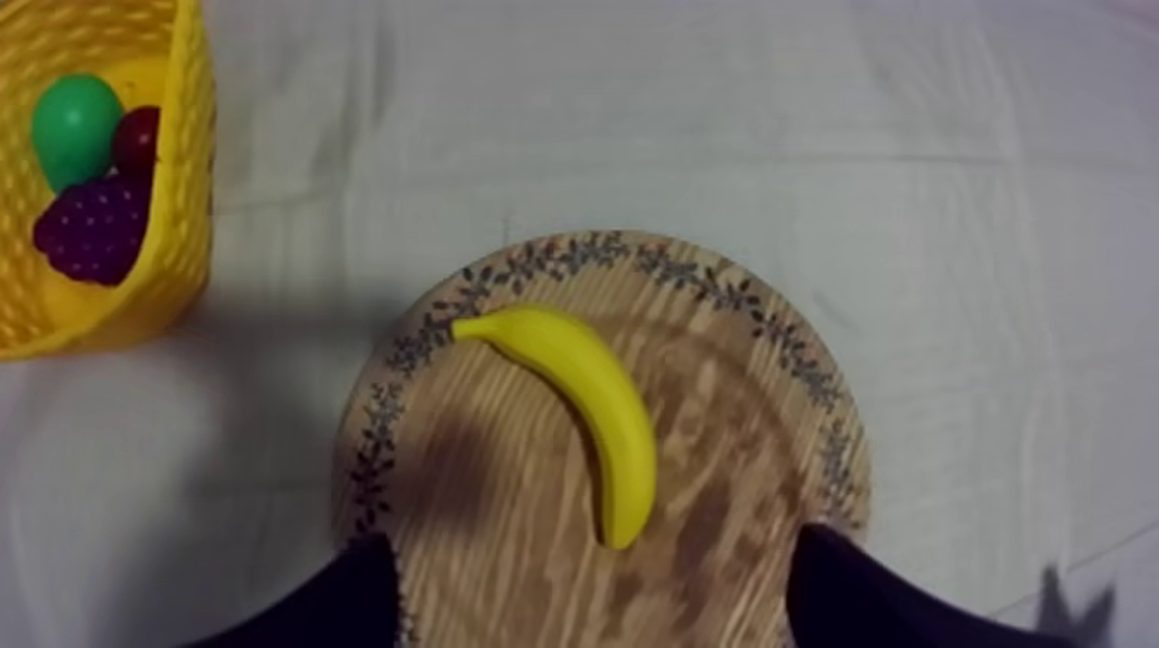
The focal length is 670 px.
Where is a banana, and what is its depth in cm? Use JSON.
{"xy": [587, 405], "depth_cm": 38.7}
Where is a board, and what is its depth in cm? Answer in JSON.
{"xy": [742, 519], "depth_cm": 40.2}
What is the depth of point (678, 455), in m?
0.404
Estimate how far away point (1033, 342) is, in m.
0.453
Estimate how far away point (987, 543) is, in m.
0.429
